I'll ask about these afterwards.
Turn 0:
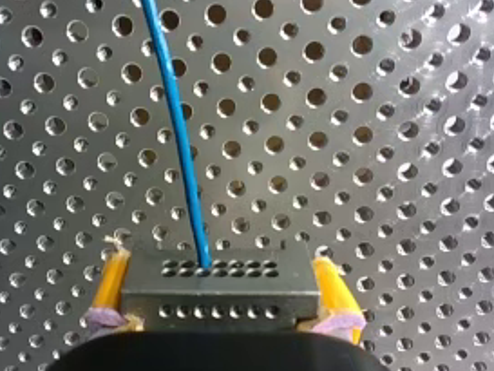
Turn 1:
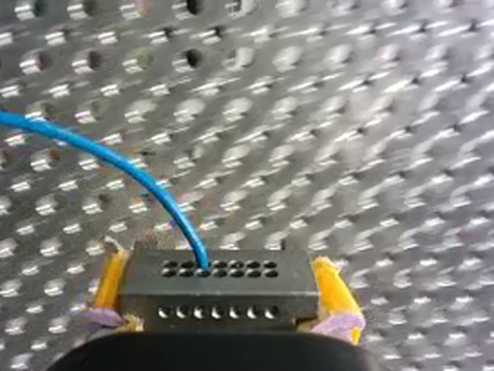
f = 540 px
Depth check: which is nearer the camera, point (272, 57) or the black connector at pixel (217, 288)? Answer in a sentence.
Of the black connector at pixel (217, 288) and point (272, 57), the one nearer the lens is the black connector at pixel (217, 288).

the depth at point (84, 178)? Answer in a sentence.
Looking through the camera, point (84, 178) is about 8.9 inches away.

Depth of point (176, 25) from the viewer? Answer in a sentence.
From where the picture was taken, point (176, 25) is about 8.3 inches away.

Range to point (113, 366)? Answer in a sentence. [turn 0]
The depth of point (113, 366) is 3.0 inches.

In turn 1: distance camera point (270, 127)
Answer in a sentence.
The distance between the camera and point (270, 127) comes out to 8.9 inches.

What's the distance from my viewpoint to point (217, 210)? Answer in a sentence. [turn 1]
Point (217, 210) has a depth from the camera of 9.3 inches.

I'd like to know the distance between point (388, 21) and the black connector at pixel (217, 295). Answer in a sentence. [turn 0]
The distance separating point (388, 21) and the black connector at pixel (217, 295) is roughly 6.6 inches.

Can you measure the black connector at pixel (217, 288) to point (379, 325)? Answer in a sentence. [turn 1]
The estimated distance from point (379, 325) to the black connector at pixel (217, 288) is 6.8 inches.

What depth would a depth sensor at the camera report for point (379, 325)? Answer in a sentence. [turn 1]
Point (379, 325) sits 10.3 inches from the camera.

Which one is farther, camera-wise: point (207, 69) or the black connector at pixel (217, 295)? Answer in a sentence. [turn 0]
Ranking point (207, 69) and the black connector at pixel (217, 295) by depth, the farther comes out as point (207, 69).

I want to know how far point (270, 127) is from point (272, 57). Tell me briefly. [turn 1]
Straight-line distance, point (270, 127) to point (272, 57): 1.1 inches.

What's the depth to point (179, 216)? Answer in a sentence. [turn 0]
The range from the camera to point (179, 216) is 10.6 inches.

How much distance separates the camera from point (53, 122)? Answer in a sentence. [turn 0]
From the lens, point (53, 122) is about 9.8 inches away.

